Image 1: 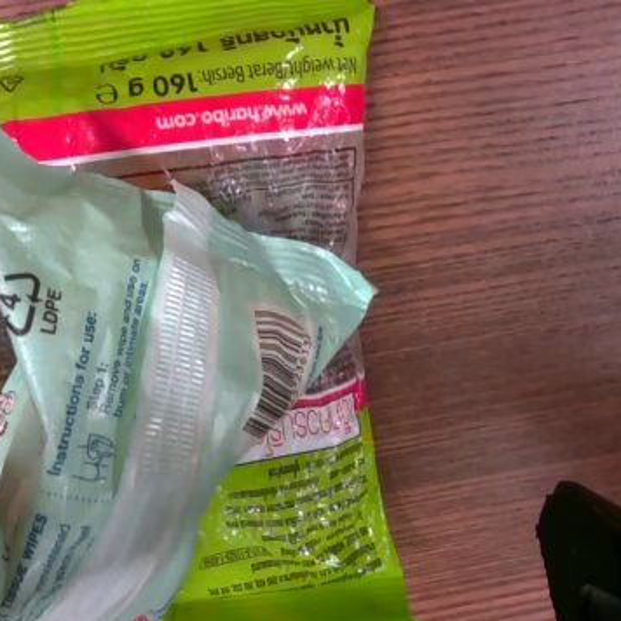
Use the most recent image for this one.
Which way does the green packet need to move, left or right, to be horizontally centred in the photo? right
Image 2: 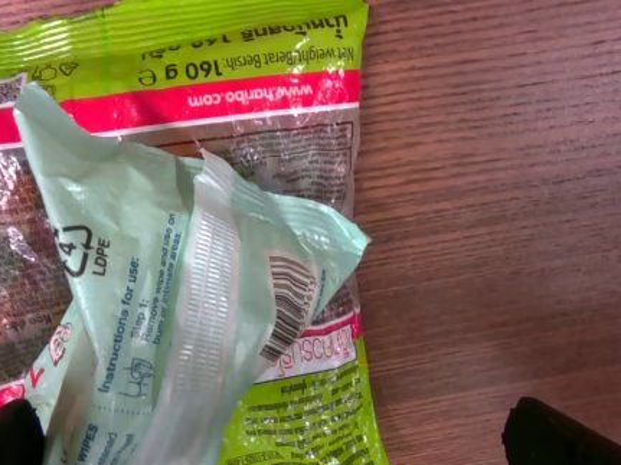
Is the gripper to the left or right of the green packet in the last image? right
